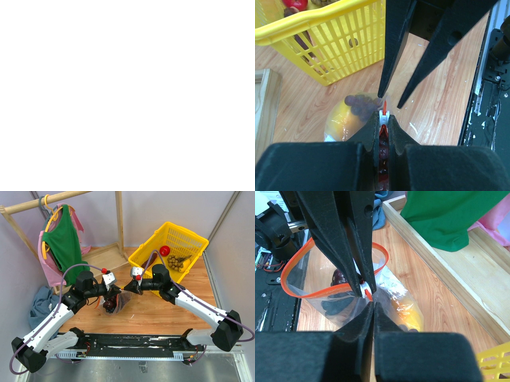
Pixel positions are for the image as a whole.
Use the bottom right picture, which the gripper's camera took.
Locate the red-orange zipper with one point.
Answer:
(320, 292)

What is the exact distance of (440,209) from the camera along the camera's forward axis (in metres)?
0.458

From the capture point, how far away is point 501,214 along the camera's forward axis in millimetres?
494

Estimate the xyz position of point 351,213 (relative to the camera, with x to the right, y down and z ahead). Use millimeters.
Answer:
(-22, -52, 112)

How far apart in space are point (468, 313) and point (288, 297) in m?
0.487

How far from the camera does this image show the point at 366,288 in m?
0.152

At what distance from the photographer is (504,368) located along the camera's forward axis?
0.205 metres

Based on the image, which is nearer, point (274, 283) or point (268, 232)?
point (268, 232)

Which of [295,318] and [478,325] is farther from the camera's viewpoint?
[478,325]

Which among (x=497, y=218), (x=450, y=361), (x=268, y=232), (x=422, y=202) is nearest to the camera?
(x=450, y=361)

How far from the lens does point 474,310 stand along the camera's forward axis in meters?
0.414

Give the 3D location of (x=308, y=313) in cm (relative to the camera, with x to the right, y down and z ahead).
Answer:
(-18.2, 7.1, 38.5)

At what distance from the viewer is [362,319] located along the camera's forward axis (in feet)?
0.325

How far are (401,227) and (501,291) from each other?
0.374 metres

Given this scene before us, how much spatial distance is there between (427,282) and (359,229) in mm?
379

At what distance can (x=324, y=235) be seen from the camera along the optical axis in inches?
4.29

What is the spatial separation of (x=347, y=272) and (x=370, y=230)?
0.043 meters

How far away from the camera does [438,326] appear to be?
0.405m
